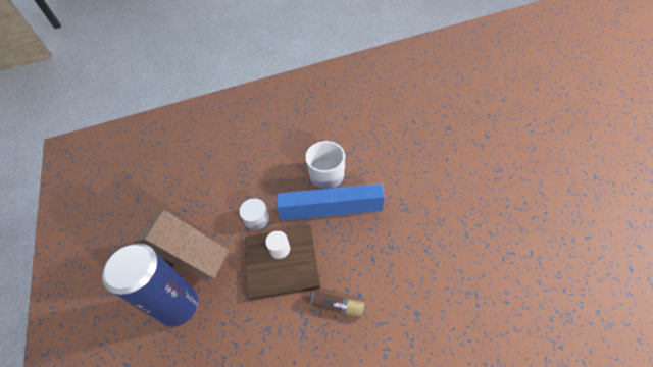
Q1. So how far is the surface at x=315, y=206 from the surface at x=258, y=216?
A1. around 0.080 meters

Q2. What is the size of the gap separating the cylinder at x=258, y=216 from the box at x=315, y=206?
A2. around 0.018 meters

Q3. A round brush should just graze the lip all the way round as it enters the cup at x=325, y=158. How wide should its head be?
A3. around 0.053 meters

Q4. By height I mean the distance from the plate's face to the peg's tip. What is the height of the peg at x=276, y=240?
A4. around 0.026 meters

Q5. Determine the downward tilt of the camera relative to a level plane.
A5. around 55 deg

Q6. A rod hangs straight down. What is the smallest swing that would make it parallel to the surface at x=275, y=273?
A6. around 90 deg

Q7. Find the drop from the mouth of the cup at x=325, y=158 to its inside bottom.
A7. around 0.040 meters

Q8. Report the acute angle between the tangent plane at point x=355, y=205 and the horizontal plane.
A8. around 90 deg

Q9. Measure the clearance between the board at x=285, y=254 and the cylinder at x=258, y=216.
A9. around 0.012 meters

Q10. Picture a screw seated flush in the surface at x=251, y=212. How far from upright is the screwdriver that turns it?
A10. around 0 deg

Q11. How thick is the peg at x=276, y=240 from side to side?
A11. around 0.027 meters

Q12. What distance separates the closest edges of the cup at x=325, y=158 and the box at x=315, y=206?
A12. around 0.024 meters

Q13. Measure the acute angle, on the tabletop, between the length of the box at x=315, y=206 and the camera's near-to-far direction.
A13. around 90 deg

